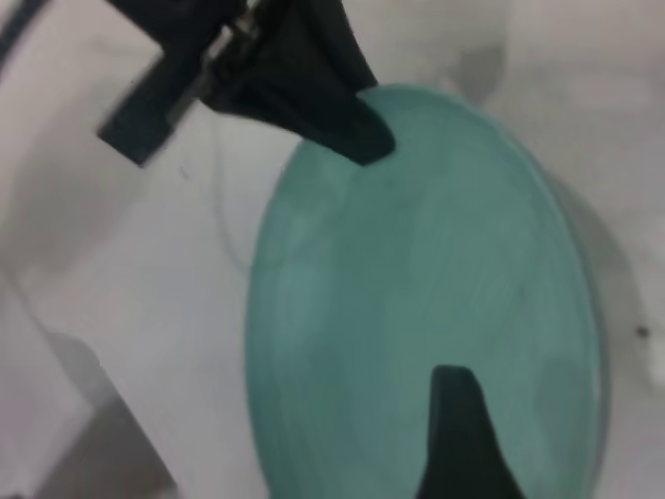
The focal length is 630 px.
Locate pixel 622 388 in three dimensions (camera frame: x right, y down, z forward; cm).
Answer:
(12.4, 5.6, 26.7)

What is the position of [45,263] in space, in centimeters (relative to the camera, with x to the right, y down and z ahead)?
(-20.5, 0.6, 46.3)

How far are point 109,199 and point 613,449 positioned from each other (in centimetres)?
34.4

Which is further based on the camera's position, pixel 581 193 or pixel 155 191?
pixel 155 191

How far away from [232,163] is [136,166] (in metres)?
0.082

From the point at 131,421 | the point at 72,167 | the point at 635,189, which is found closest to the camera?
the point at 635,189

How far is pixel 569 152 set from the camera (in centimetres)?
29.4

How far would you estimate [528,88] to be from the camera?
1.013 feet

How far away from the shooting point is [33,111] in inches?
19.80

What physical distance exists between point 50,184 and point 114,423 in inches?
7.48

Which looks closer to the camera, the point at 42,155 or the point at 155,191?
the point at 155,191

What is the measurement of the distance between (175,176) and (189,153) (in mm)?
18

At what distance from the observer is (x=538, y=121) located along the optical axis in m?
0.304

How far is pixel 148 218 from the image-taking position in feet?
1.380

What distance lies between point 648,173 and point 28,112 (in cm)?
44.7

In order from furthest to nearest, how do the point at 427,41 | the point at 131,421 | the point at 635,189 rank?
the point at 131,421 > the point at 427,41 > the point at 635,189

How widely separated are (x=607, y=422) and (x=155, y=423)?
25.5 cm

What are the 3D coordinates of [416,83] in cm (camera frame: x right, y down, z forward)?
(4.8, -9.2, 33.9)

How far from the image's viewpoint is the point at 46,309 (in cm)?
45.4

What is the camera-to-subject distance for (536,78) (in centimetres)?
30.8

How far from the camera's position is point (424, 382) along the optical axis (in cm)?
28.5

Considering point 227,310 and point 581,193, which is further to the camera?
point 227,310

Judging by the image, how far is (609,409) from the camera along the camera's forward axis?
26.5 cm
